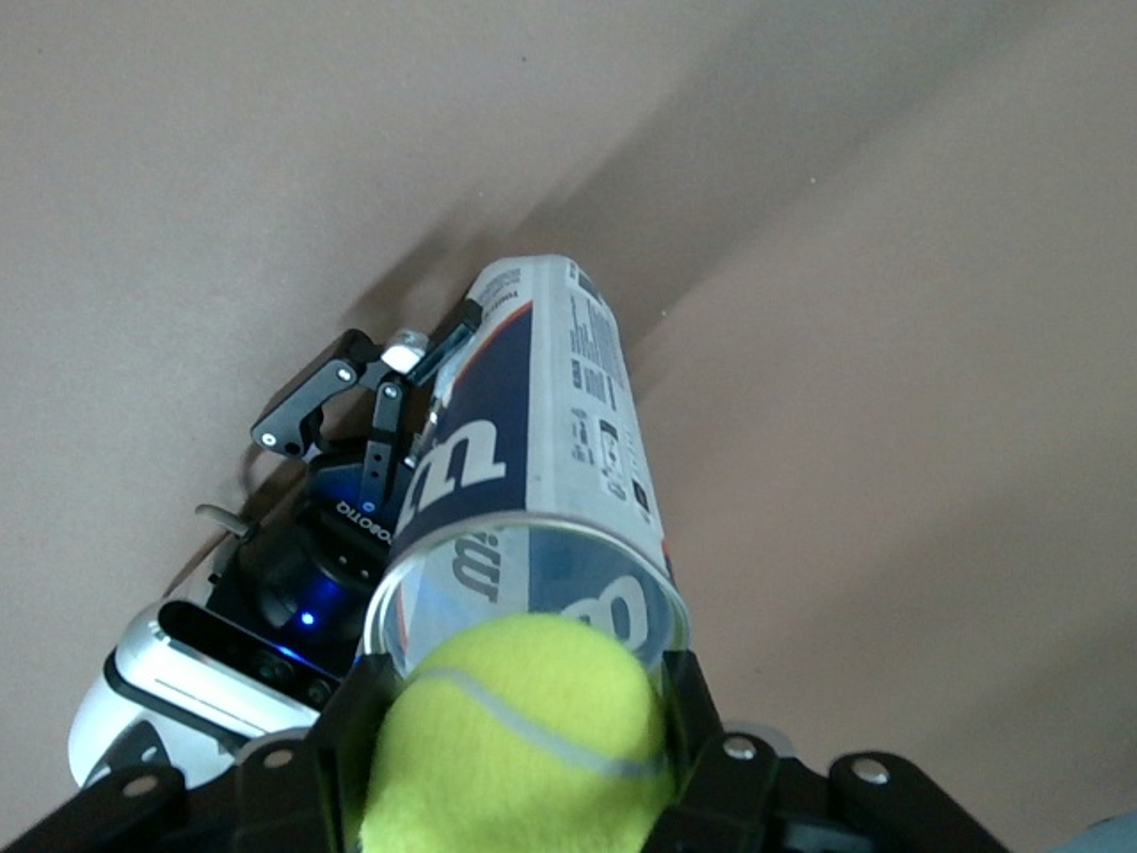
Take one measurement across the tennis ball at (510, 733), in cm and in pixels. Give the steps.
Real span ≈ 5.4 cm
Opposite edges: (379, 733), (665, 733)
Apparent span = 665 − 379 = 286 px
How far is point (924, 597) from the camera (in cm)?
45.9
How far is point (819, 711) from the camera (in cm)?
51.9
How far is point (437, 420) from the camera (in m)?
0.226
